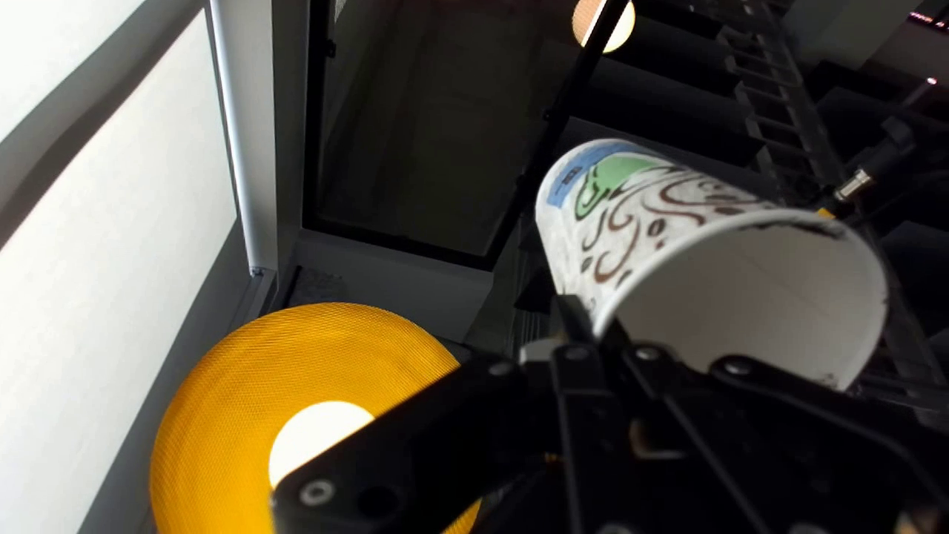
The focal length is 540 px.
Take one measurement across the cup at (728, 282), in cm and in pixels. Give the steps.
Physical size ≈ 12.2 cm
Edges: (534, 210), (879, 339)
Size in pixels = √((879 − 534)² + (339 − 210)²) = 368 px
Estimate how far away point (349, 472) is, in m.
0.088
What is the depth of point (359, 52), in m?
1.419
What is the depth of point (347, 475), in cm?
8.7
